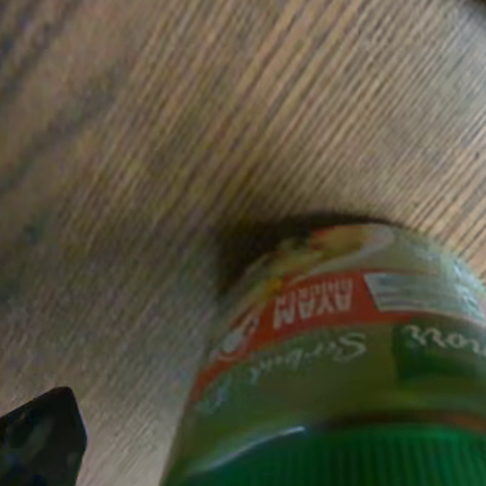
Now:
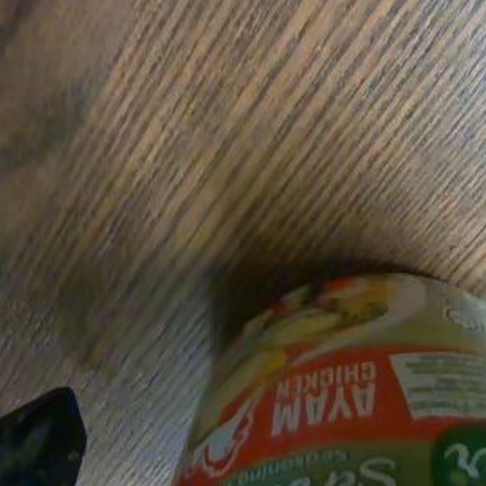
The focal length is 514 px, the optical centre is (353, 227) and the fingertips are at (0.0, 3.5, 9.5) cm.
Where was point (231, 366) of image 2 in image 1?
[234, 298]
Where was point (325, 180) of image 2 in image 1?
[310, 148]
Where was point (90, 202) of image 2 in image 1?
[119, 167]
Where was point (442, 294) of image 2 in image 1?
[408, 237]
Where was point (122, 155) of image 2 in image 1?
[146, 127]
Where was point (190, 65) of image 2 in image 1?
[201, 53]
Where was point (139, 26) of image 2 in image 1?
[160, 22]
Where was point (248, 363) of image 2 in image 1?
[252, 290]
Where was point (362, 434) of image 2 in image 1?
[342, 321]
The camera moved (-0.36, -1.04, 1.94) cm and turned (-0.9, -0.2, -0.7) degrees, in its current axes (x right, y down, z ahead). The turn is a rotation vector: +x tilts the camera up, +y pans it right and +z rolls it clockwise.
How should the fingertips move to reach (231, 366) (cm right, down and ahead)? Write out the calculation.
Same point in image 1: (234, 298)
Lens distortion: small
Without the rotation = (234, 298) rotated by (0.9, 0.2, 0.7) degrees = (235, 288)
Shift in y = 288 - 366 = -78 px
Pixels from centre = 288 - 227 = 61 px
Depth = (focal length * move down - pixels from centre * move ahead) / shift = (514 * (-1.04) - 61 * 1.94) / (-78) = (-534.56 - 118.34) / (-78) = -652.9 / (-78) = 8.4 cm
Right of the camera = (x - centre x) * depth / focal length = (231 - 353) * 8.4 / 514 = -2.0 cm
Down from the camera = (y - centre y) * depth / focal length = (366 - 227) * 8.4 / 514 = 2.3 cm
Offset = (right, down, depth) - fingertips = (-2.0, 2.3, 8.4) - (0.0, 3.5, 9.5) = (-2.0, -1.2, -1.1) cm
Between the fingers? maybe
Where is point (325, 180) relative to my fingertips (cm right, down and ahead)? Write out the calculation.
Same point in image 1: (310, 148)
Lens distortion: small
Without the rotation = (310, 148) rotated by (0.9, 0.2, 0.7) degrees = (313, 139)
Shift in y = 139 - 180 = -41 px
Pixels from centre = 139 - 227 = -88 px
Depth = (focal length * move down - pixels from centre * move ahead) / shift = (514 * (-1.04) - (-88) * 1.94) / (-41) = (-534.56 - (-170.72)) / (-41) = -363.84 / (-41) = 8.9 cm
Right of the camera = (x - centre x) * depth / focal length = (325 - 353) * 8.9 / 514 = -0.5 cm
Down from the camera = (y - centre y) * depth / focal length = (180 - 227) * 8.9 / 514 = -0.8 cm
Offset = (right, down, depth) - fingertips = (-0.5, -0.8, 8.9) - (0.0, 3.5, 9.5) = (-0.5, -4.3, -0.6) cm
Between the fingers? no
